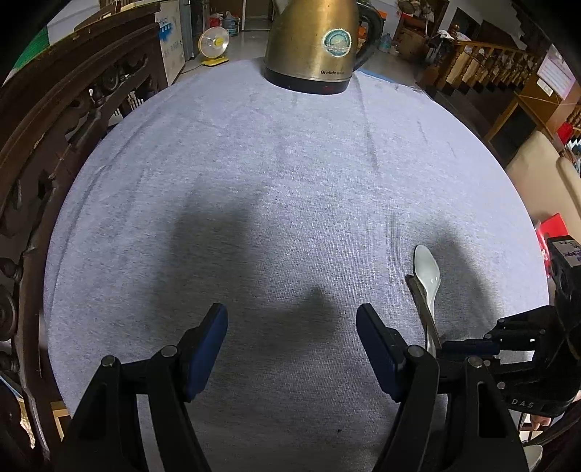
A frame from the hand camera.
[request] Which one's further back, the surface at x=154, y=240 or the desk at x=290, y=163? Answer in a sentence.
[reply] In terms of distance to the camera, between the surface at x=154, y=240 and the desk at x=290, y=163 the larger belongs to the desk at x=290, y=163.
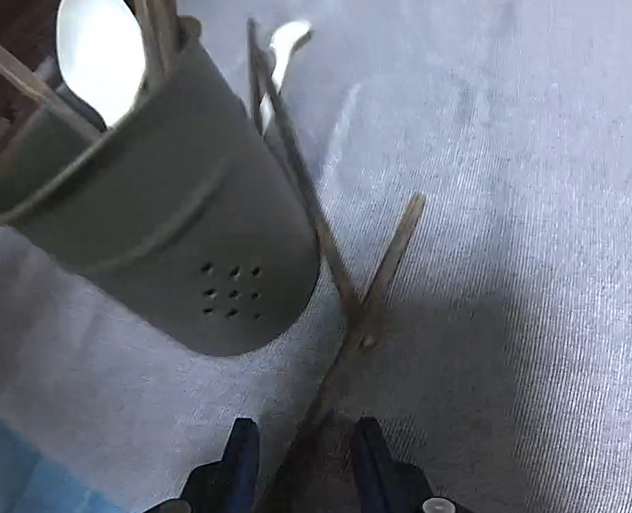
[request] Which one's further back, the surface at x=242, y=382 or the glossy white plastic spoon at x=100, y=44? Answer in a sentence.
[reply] In terms of distance to the camera, between the surface at x=242, y=382 and the glossy white plastic spoon at x=100, y=44 the larger belongs to the surface at x=242, y=382.
